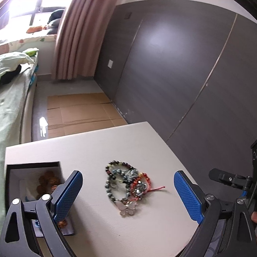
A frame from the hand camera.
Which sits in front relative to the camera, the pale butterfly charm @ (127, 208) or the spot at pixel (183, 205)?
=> The pale butterfly charm @ (127, 208).
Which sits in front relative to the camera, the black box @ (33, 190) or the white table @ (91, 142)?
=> The black box.
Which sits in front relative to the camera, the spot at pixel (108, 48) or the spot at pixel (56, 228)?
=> The spot at pixel (56, 228).
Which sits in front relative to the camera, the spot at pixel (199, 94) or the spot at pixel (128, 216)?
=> The spot at pixel (128, 216).
